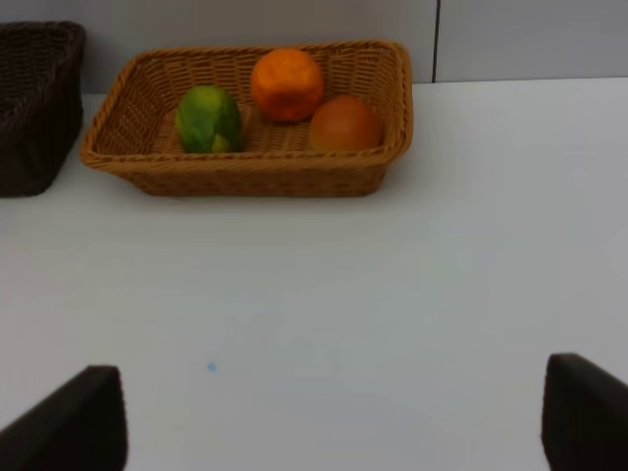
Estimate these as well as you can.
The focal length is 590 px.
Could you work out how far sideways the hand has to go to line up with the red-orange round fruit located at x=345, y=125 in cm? Right 2.6 centimetres.
